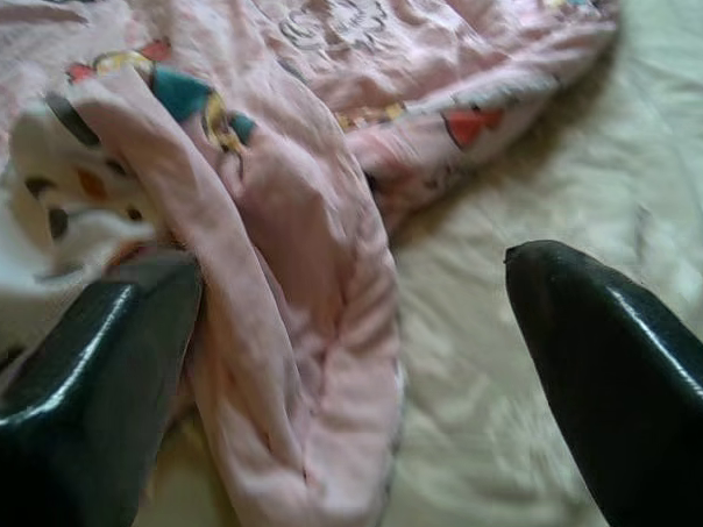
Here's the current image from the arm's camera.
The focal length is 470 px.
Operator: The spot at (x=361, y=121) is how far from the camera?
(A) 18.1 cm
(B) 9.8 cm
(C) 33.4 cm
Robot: C
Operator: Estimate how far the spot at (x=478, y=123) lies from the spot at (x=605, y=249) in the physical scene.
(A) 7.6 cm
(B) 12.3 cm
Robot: B
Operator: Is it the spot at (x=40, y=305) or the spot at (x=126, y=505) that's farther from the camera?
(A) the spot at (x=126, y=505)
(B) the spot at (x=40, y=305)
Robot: B
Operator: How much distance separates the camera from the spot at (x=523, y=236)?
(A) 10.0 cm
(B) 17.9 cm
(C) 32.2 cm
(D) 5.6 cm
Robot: C
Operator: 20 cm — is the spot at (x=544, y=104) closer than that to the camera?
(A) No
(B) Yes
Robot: A
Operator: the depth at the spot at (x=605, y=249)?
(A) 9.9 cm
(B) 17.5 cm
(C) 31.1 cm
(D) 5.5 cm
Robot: C
